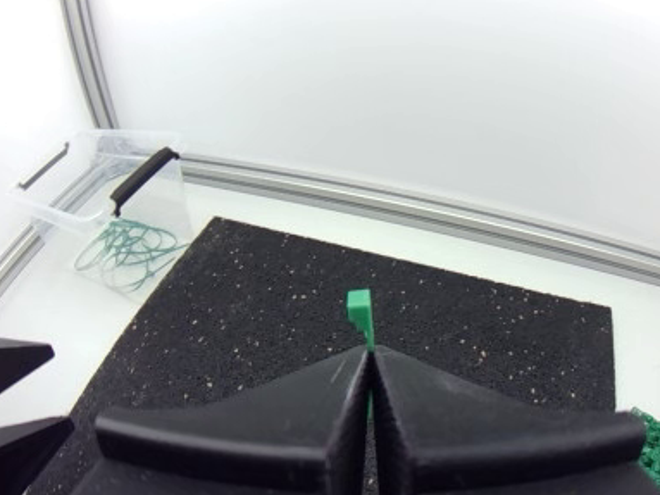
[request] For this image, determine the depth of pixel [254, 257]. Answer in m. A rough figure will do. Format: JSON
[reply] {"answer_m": 0.54}
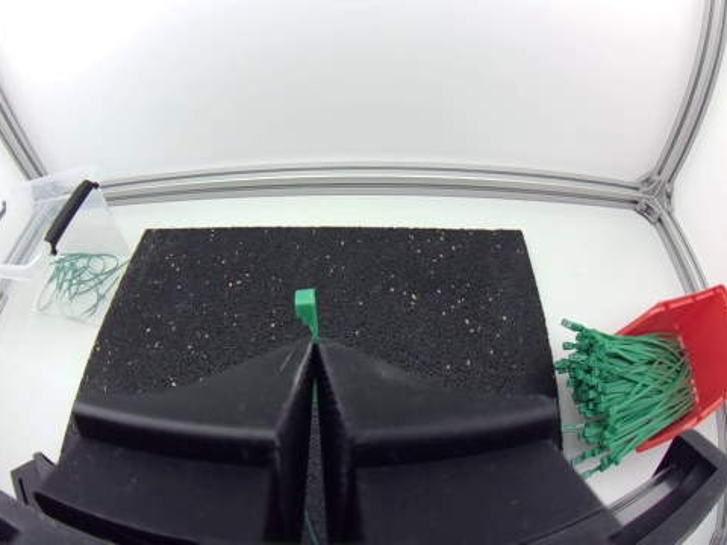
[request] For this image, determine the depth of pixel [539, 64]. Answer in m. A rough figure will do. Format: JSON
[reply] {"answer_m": 0.39}
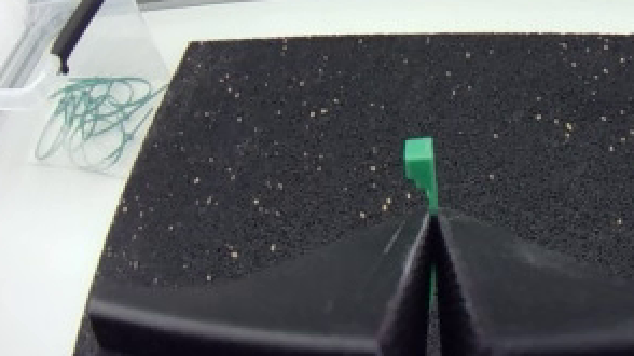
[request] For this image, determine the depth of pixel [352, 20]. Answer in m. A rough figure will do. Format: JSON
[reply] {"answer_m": 0.53}
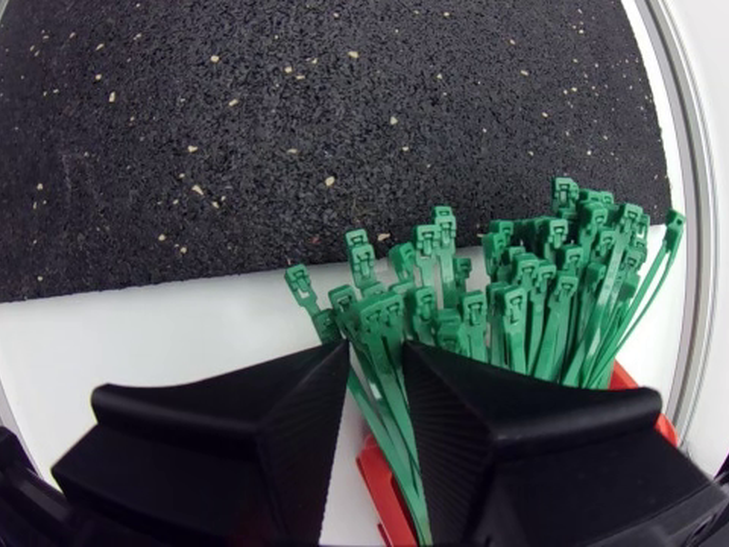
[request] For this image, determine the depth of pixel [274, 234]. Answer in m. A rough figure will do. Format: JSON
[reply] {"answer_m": 0.16}
